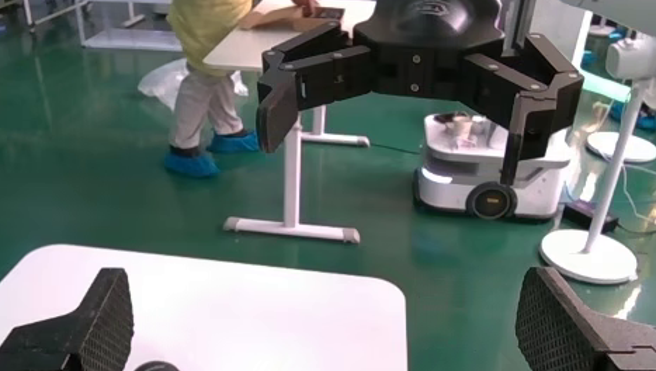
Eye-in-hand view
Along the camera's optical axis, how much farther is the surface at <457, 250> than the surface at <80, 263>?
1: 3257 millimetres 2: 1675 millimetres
2

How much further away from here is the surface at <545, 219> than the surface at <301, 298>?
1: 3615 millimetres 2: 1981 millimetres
2

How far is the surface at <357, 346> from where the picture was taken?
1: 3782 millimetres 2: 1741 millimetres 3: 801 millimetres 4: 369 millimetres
3

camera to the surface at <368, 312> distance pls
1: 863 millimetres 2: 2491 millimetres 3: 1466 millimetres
1

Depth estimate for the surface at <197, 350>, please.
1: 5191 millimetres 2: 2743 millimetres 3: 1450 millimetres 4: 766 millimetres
4

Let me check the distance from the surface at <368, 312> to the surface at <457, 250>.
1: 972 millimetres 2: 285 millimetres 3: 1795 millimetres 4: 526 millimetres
3

